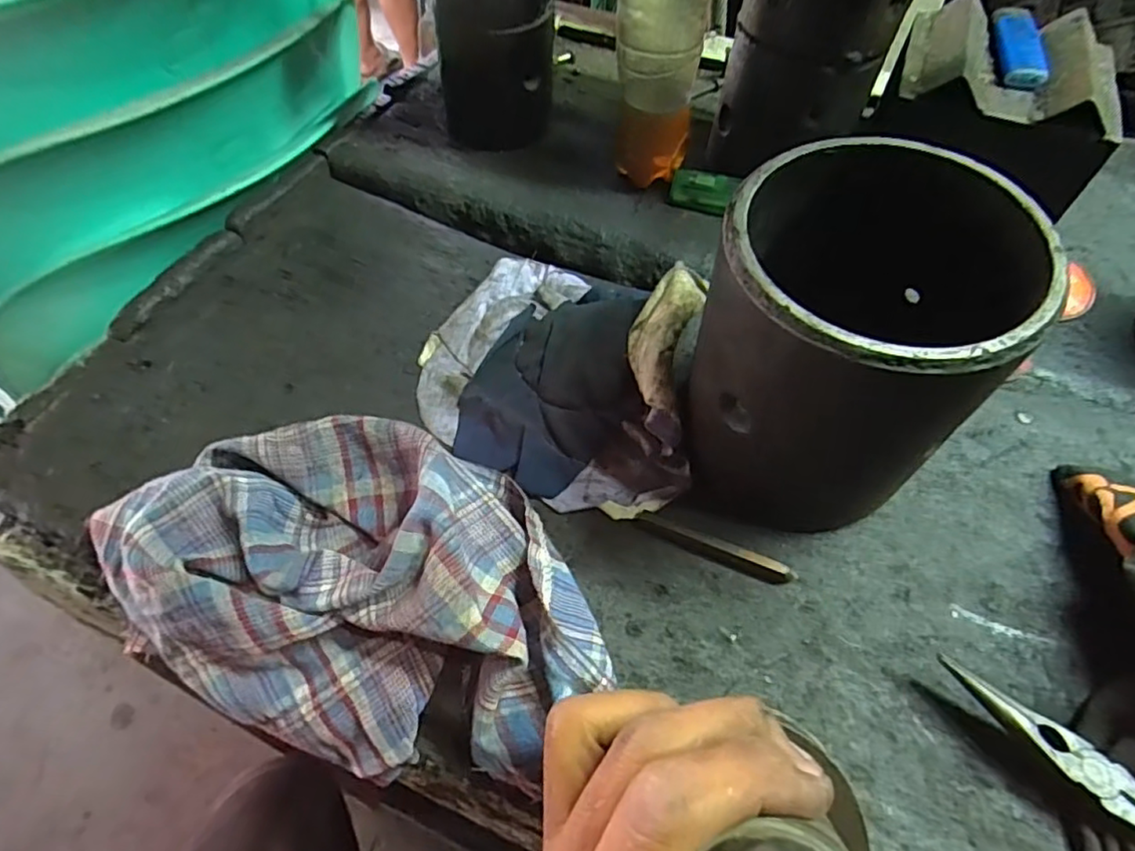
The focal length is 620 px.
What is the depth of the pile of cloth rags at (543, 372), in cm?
32.0
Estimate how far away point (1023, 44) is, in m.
0.375
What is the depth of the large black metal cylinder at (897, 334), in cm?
26.4
